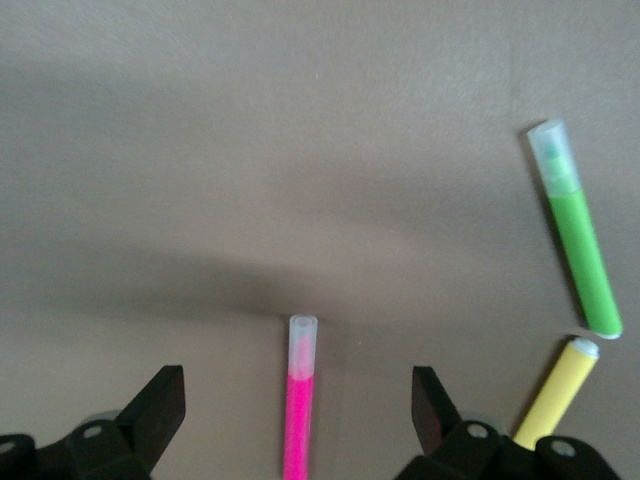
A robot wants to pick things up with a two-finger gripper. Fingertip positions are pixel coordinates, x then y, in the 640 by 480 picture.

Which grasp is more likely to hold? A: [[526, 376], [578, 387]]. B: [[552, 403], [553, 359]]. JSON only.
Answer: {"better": "A", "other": "too_narrow"}

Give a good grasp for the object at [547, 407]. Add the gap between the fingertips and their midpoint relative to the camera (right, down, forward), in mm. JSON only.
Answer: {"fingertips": [[512, 379], [594, 382]], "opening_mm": 53, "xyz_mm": [145, 86, 242]}

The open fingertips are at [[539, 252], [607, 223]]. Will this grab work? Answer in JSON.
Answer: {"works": true}

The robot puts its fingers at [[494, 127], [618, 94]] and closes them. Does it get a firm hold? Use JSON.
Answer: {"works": false, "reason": "slips"}

